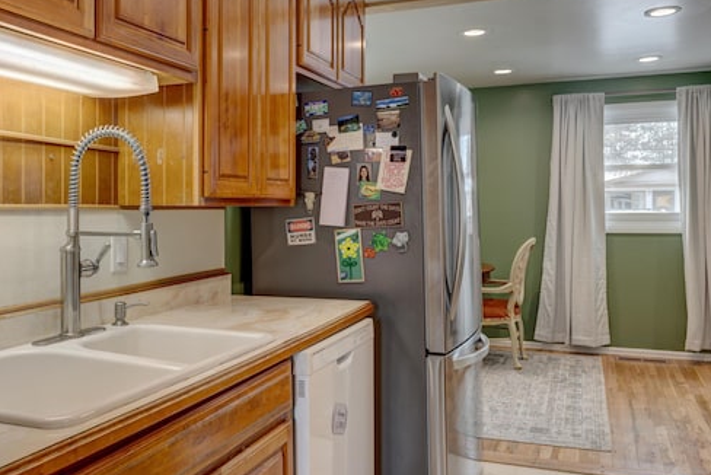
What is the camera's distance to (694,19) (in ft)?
12.7

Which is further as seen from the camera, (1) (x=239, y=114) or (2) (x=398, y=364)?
(2) (x=398, y=364)

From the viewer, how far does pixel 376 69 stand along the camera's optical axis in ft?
16.8

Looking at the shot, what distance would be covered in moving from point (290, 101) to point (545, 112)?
12.7ft

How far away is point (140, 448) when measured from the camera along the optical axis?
1.23m

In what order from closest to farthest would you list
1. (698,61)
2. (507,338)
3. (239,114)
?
(239,114), (698,61), (507,338)

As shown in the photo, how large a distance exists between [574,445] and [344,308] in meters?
1.87

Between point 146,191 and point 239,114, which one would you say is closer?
point 146,191

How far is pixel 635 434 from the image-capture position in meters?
3.78

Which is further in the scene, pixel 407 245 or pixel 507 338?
pixel 507 338

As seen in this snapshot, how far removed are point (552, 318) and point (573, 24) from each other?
2.69 m

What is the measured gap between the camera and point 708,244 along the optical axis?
5.35 metres

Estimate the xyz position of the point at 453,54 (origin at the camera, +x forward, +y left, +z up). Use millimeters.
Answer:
(4663, -679, 1267)

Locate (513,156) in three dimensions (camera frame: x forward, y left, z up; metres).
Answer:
(5.97, -1.39, 0.71)

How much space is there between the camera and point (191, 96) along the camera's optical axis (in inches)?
77.6

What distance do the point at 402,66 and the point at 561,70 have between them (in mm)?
1305

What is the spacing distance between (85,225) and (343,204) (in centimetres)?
103

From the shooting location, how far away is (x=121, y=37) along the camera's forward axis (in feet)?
5.33

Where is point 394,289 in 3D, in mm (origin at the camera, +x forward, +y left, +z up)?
(2633, -149, -200)

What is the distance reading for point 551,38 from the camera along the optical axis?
427cm

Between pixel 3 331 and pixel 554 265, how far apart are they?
4.81 m

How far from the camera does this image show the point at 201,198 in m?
1.98

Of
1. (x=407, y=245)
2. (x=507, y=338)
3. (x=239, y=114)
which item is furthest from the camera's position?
(x=507, y=338)
